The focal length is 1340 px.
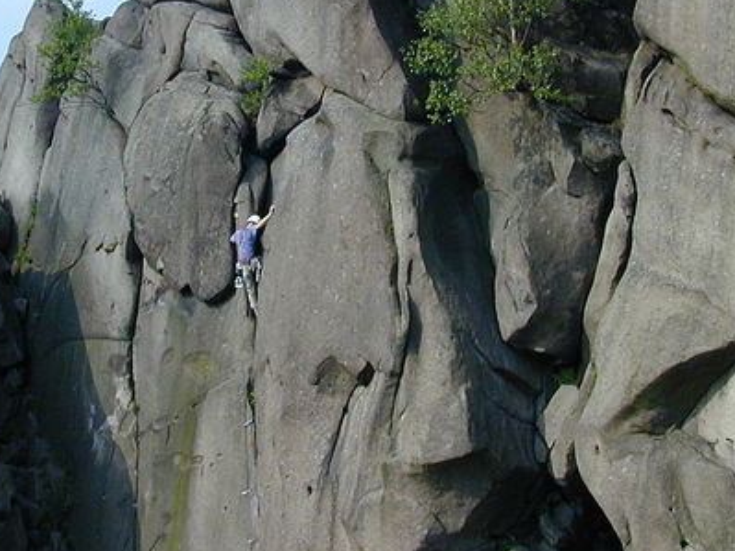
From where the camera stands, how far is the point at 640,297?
2113 centimetres

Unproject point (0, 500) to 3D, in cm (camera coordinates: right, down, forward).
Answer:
(-704, 431, 2564)

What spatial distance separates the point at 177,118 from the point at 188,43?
2.04 meters

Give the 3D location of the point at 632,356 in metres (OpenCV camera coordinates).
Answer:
(4.07, 1.24, 20.90)

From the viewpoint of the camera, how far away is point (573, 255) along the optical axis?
2284cm

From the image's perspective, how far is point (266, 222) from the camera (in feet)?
81.9

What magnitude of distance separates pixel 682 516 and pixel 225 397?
29.0 feet

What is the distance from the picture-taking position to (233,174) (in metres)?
25.5

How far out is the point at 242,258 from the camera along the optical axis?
24832 mm

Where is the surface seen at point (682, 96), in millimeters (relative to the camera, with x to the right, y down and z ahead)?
(4902, -2789, 21073)

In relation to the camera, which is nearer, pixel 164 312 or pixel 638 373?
pixel 638 373

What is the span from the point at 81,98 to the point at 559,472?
14.0 metres

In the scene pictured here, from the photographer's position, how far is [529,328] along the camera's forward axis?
2257 cm

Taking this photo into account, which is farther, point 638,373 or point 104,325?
point 104,325

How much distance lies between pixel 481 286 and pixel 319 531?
16.4 ft

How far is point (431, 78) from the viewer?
2395 cm

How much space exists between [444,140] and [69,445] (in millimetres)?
10252

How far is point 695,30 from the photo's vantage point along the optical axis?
20.7m

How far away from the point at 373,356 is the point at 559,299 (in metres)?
3.26

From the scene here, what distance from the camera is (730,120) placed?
2017 cm
